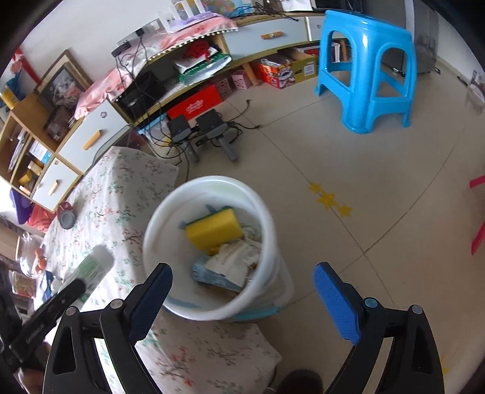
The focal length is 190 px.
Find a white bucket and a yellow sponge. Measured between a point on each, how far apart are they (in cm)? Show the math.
White bucket: pixel (202, 196), depth ~ 28.4 cm
Yellow sponge: pixel (218, 229), depth ~ 30.5 cm
Gap across the image ~ 5.7 cm
Depth gap = 30.5 - 28.4 = 2.1 cm
Total distance = sqrt(gap across the image**2 + depth gap**2) = sqrt(5.7**2 + 2.1**2) = 6.1 cm
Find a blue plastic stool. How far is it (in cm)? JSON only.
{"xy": [361, 97], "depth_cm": 45.9}
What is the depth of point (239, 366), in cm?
20.7
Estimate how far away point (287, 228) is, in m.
0.51
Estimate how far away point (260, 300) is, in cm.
33.6
